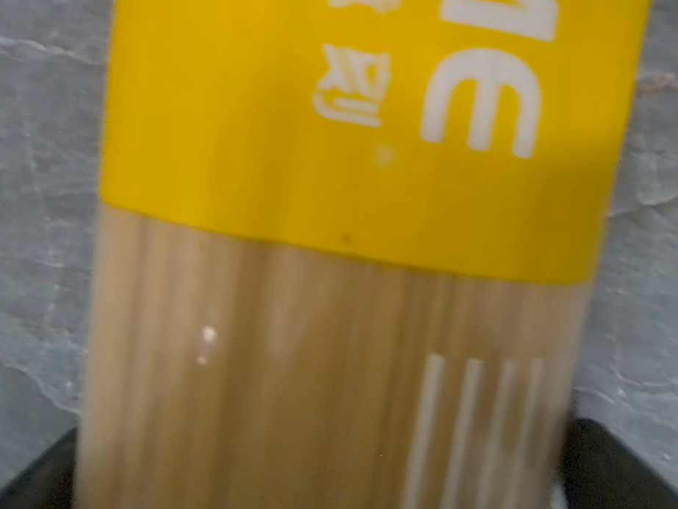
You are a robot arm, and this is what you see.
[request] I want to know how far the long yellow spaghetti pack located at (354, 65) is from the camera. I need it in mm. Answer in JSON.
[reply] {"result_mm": 59}
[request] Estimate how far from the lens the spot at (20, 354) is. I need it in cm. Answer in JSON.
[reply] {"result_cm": 9.2}
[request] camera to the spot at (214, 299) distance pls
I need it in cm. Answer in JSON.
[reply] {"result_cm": 6.4}
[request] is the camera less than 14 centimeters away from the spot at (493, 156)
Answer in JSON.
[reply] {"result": true}
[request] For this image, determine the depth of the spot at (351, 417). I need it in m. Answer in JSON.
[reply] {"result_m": 0.067}
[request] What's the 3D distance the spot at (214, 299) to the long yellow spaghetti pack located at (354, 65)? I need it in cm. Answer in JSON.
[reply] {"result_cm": 3.3}
